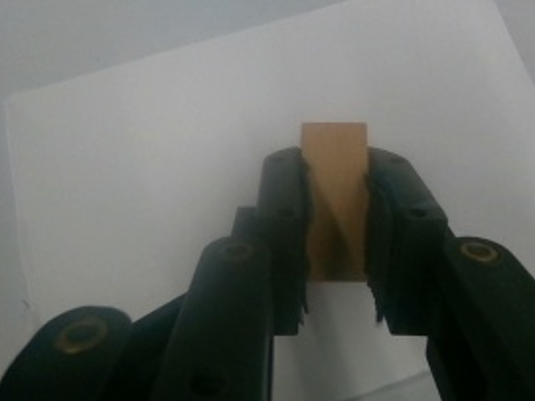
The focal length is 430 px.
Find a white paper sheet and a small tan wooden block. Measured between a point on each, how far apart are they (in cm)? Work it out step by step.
White paper sheet: pixel (143, 139), depth ≈ 11.9 cm
Small tan wooden block: pixel (334, 141), depth ≈ 9.8 cm
Difference in the image plane ≈ 5.1 cm
Depth difference = 11.9 - 9.8 = 2.1 cm
Straight-line distance = √(difference in the image plane² + depth difference²) = √(5.1² + 2.1²) = 5.5 cm
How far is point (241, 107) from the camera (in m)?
0.122
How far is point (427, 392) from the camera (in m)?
0.105
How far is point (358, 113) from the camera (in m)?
0.122
